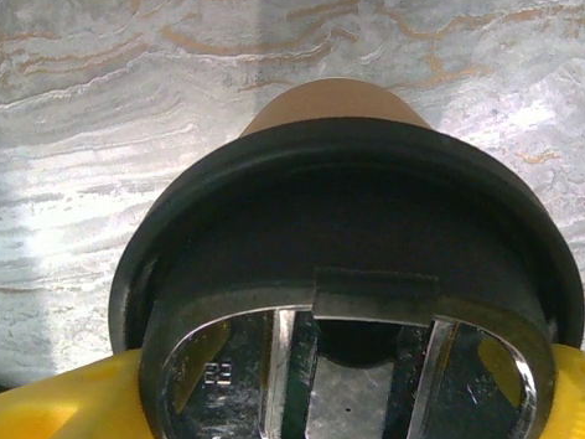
distance from pixel (x=537, y=15) to the counter @ (x=58, y=81) is roughly 156mm
Looking through the camera, the counter @ (x=58, y=81) is about 164mm away.
Pixel (x=190, y=311) appears at a camera distance of 71mm.
The depth of pixel (x=293, y=169) is 75mm.
In this image, the depth of pixel (x=564, y=290) is roughly 82mm.
